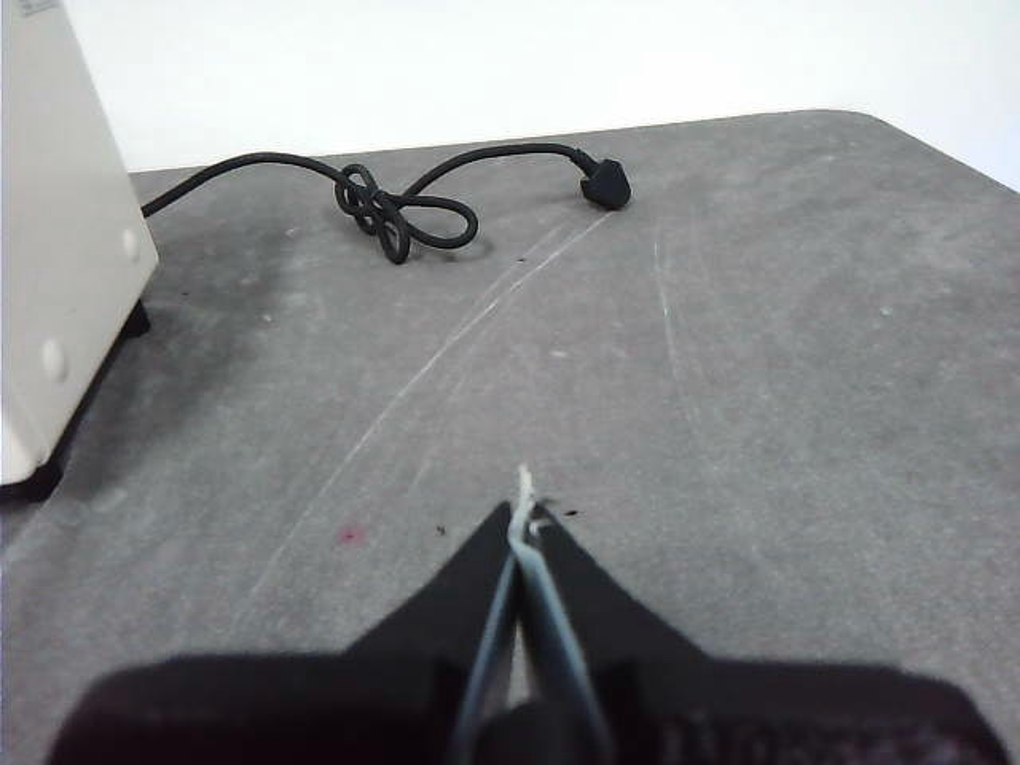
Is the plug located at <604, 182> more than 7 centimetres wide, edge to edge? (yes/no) No
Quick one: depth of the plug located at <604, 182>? About 52.8 centimetres
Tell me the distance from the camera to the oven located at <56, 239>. About 31.5 centimetres
